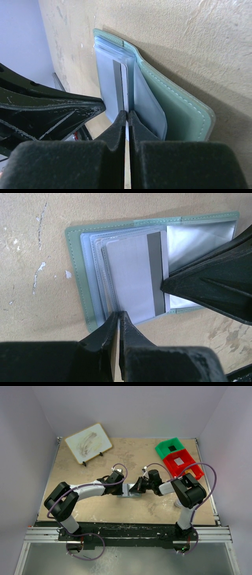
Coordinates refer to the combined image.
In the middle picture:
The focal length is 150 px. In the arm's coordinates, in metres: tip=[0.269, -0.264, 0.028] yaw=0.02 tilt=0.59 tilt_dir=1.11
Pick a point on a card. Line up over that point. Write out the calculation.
Card: pixel (130, 279)
Spot straight below the gripper: (115, 307)
Offset right in the picture ≈ 0.011 m
Offset up in the picture ≈ 0.034 m
Picture right, in the arm's axes = (cos(yaw), sin(yaw)) = (cos(0.02), sin(0.02)) = (1.000, 0.020)
Picture up, in the arm's axes = (-sin(yaw), cos(yaw)) = (-0.020, 1.000)
Move = offset right × picture right + offset up × picture up = 0.011 × (1.000, 0.020) + 0.034 × (-0.020, 1.000) = (0.010, 0.034) m
Target = tip + move = (0.269, -0.264) + (0.010, 0.034) = (0.279, -0.230) m
Distance to move = √(0.010² + 0.034²) = 0.035 m
Lined up before the move (within 0.02 m)? 0.035 ≥ 0.02, so no
